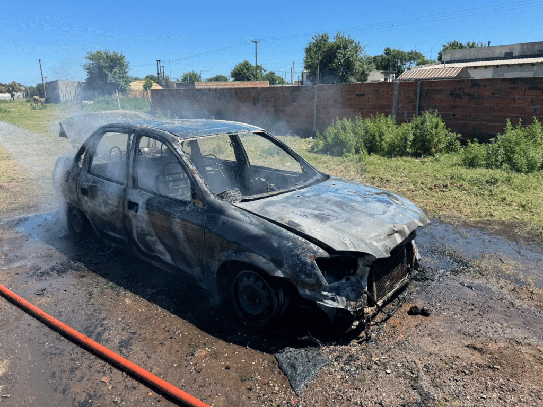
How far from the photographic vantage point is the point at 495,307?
3.49 m

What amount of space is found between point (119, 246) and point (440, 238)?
4.20 m

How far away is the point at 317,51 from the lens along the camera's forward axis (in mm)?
43719

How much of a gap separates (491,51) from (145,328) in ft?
110

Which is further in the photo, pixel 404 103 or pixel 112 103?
pixel 112 103

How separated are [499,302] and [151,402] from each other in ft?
10.5

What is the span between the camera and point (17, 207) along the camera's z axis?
666 centimetres

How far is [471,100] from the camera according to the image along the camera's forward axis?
10711 millimetres

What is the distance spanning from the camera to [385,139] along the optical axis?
10.8 metres

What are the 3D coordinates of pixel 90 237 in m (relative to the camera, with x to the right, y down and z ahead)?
(-2.41, 0.45, 4.95)

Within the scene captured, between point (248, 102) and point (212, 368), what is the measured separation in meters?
16.9

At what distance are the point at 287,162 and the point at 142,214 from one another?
2.46m

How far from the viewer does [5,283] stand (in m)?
4.02

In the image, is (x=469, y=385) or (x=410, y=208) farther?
(x=410, y=208)

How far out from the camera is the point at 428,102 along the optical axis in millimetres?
11648

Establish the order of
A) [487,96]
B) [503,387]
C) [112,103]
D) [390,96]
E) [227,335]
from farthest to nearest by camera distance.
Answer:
[112,103] → [390,96] → [487,96] → [227,335] → [503,387]

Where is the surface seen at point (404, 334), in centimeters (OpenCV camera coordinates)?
(110, 109, 308)

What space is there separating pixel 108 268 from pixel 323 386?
2.89 metres

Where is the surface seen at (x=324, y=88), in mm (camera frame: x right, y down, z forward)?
(2097, -4537, 14641)

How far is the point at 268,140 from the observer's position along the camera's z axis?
4.58 meters

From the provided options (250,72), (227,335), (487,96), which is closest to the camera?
(227,335)

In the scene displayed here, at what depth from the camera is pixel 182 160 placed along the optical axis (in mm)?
3396

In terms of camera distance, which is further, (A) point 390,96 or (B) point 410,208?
(A) point 390,96
